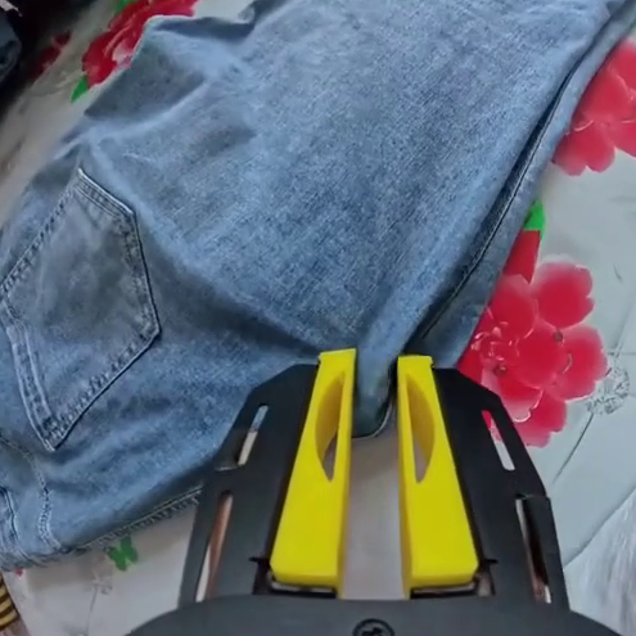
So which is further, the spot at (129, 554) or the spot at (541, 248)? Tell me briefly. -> That would be the spot at (129, 554).
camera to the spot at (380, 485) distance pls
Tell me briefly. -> It's roughly 19.3 cm from the lens.
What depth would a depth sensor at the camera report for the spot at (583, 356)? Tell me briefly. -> Its depth is about 17.1 cm.
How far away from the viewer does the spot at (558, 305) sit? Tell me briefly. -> Estimated at 17.9 cm.
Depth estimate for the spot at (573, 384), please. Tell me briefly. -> The depth is 17.1 cm.
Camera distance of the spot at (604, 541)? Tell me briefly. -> It's 14.9 cm away.
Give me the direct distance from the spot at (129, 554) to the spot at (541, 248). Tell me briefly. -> I get 38.4 cm.
